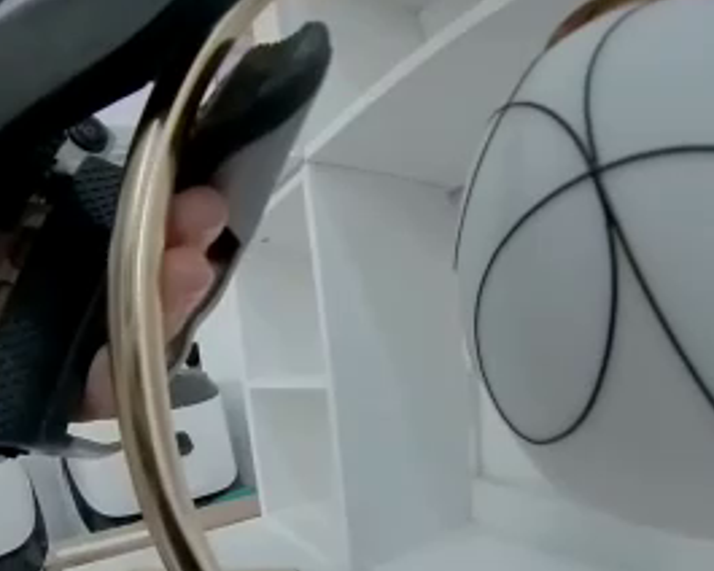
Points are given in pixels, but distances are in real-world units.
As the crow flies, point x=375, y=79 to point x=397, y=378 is 407 millimetres.
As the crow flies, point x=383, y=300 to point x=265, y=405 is 298 millimetres.
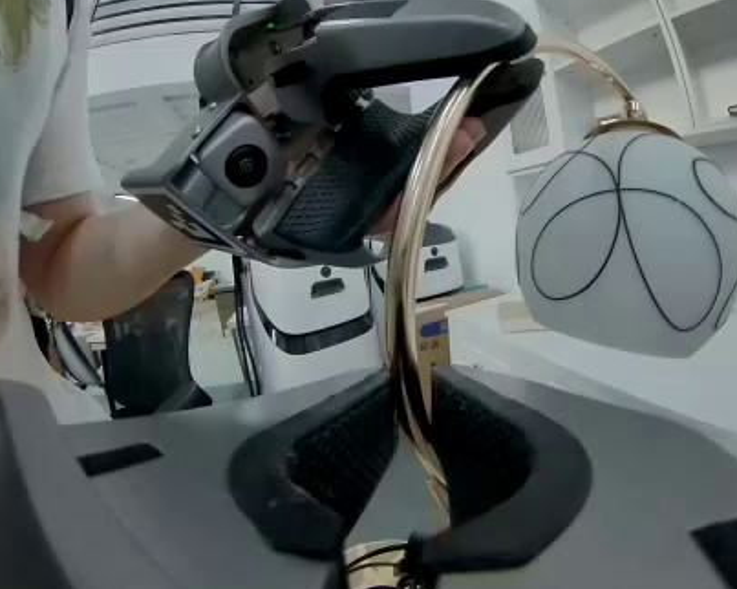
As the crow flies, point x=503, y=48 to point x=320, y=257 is 126 millimetres.
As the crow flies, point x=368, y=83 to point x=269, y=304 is 1254 millimetres.
